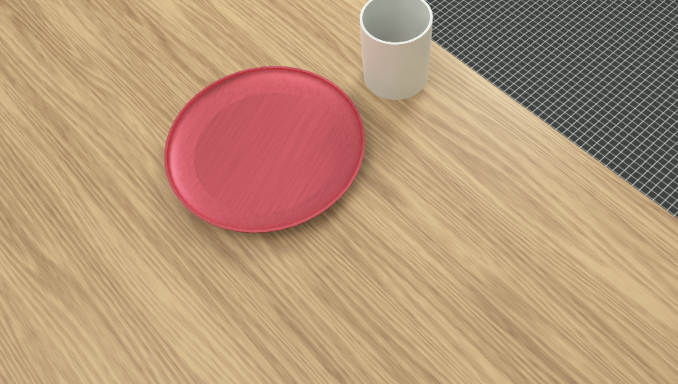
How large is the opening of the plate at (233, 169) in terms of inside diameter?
about 150 mm
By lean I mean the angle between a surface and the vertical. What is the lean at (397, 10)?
about 0°
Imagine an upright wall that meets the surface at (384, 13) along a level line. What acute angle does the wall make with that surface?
about 0°
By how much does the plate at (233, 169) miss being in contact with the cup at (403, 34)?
about 22 mm
